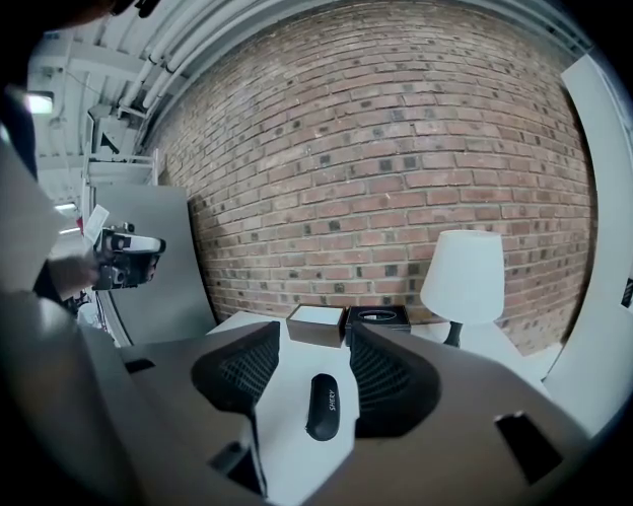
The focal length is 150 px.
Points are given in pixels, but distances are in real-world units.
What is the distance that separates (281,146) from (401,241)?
0.584 metres

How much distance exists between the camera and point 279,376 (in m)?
0.392

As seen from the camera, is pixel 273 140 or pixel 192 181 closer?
pixel 273 140

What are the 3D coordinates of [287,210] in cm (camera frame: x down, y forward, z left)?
(-16.9, 58.6, 11.5)

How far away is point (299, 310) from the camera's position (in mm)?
606

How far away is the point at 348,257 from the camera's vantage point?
1.791ft

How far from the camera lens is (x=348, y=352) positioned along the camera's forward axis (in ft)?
1.497

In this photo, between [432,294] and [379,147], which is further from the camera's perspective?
[379,147]

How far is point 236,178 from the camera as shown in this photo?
0.638 meters

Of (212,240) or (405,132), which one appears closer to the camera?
(405,132)

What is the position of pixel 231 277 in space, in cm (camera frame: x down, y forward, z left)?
(13.9, 79.0, 47.6)

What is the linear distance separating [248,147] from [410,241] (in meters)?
0.784

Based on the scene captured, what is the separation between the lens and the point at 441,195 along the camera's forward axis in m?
0.392

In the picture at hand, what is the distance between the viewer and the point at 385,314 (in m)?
0.476

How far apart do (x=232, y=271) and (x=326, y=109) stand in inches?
34.60

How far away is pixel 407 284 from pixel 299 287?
42.7 cm

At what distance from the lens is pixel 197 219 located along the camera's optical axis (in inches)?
31.82
